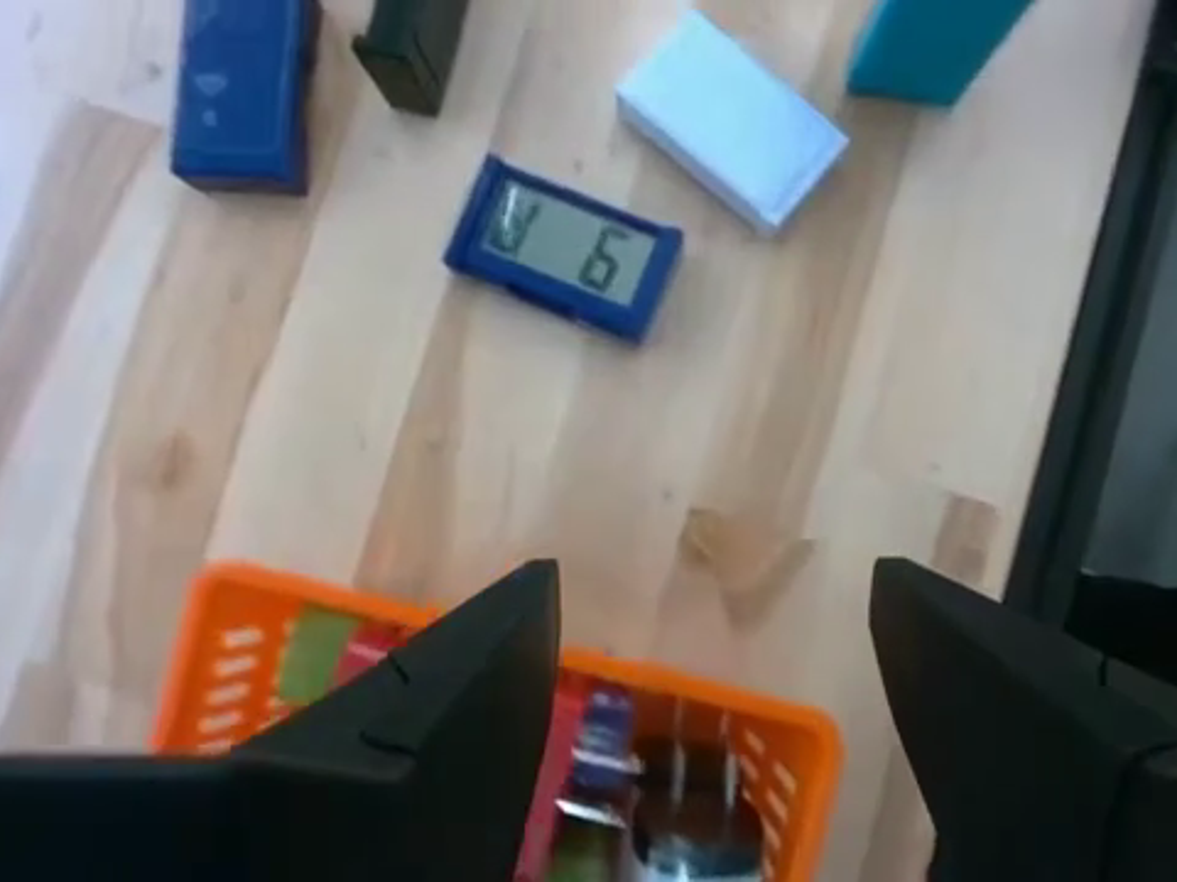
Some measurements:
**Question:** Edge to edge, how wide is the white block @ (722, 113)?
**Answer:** Just about 0.036 meters.

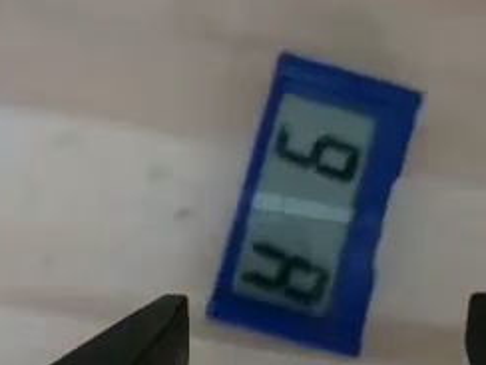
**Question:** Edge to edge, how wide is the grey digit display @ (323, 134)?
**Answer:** Just about 0.021 meters.

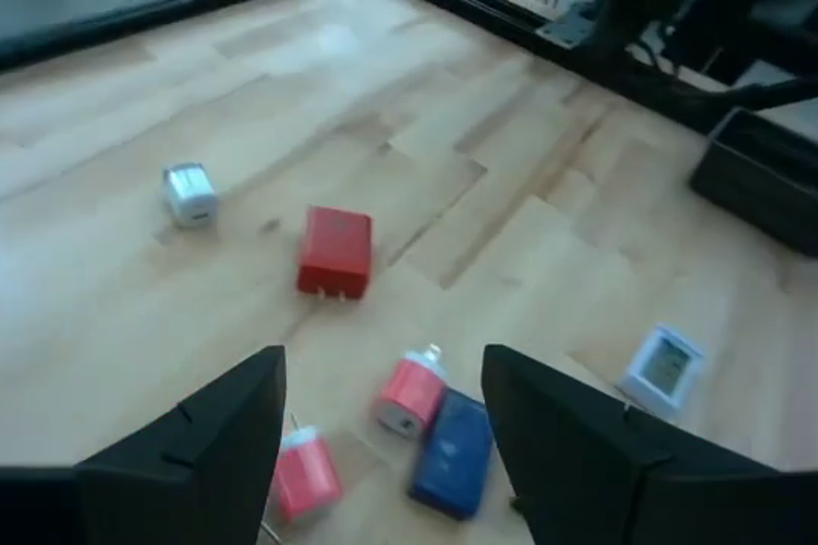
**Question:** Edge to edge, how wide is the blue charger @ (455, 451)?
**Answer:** Just about 0.033 meters.

